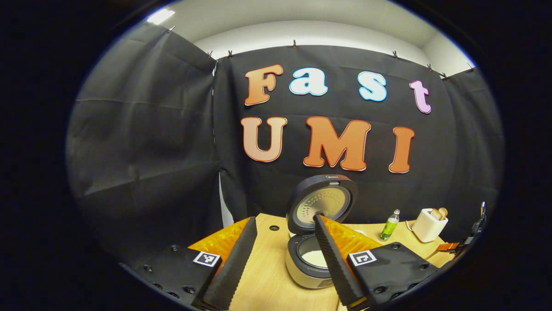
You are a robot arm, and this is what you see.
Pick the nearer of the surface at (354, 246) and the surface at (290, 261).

the surface at (354, 246)

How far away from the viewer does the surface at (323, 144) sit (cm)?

81 centimetres

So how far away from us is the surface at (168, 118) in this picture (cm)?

65 centimetres

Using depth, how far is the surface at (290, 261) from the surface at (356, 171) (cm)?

66 centimetres

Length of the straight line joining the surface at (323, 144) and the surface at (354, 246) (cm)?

78 centimetres

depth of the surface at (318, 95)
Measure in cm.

80 centimetres

